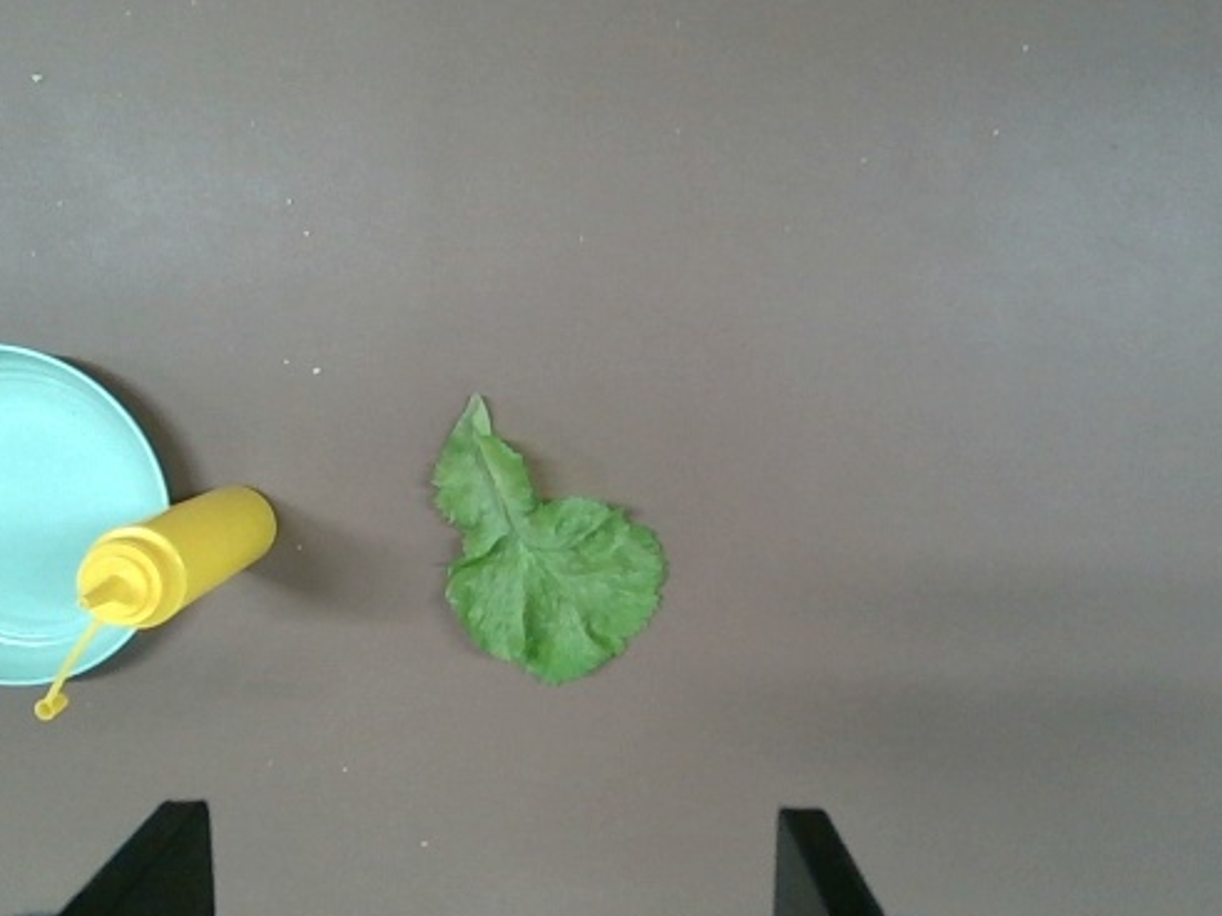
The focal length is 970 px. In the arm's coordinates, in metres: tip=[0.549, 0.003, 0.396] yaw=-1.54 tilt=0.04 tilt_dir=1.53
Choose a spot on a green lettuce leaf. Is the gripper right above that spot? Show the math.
Green lettuce leaf: at (556, 581)
Going straight down, the gripper lands at: (568, 507)
Gap right in the picture ≈ -0.008 m
Gap up in the picture ≈ -0.043 m
Picture right, in the arm's axes = (cos(yaw), sin(yaw)) = (cos(-1.54), sin(-1.54)) = (0.031, -1.000)
Picture up, in the arm's axes = (-sin(yaw), cos(yaw)) = (1.000, 0.031)
Move = gap right * picture right + gap up * picture up = -0.008 * (0.031, -1.000) + (-0.043) * (1.000, 0.031) = (-0.043, 0.007) m
Target = tip + move = (0.549, 0.003) + (-0.043, 0.007) = (0.506, 0.010) m
Length of the move = sqrt((-0.043)^2 + 0.007^2) = 0.044 m
Lined up (within 0.02 m)? 0.044 >= 0.02, so no
